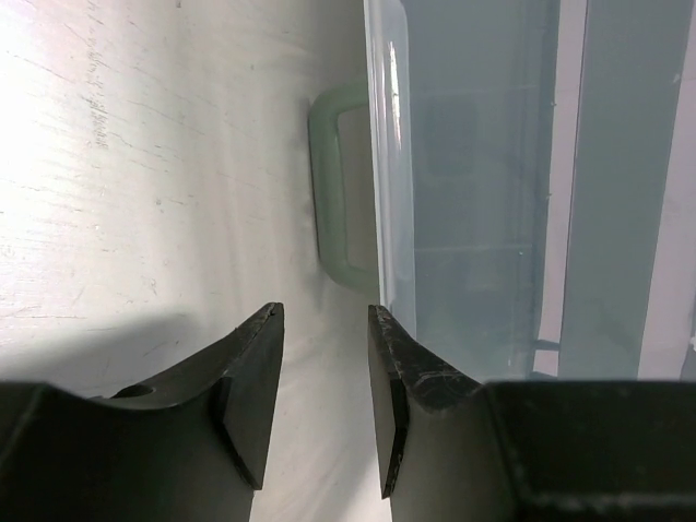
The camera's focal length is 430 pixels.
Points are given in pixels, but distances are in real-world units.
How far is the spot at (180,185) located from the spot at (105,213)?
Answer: 3 centimetres
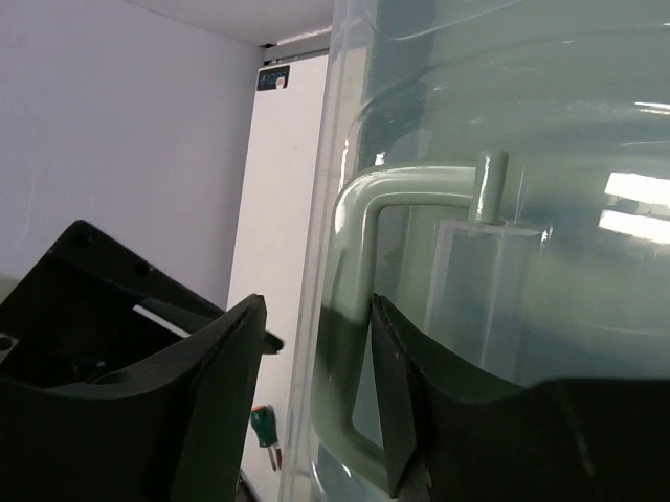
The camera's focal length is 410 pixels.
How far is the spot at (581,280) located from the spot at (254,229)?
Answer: 59 centimetres
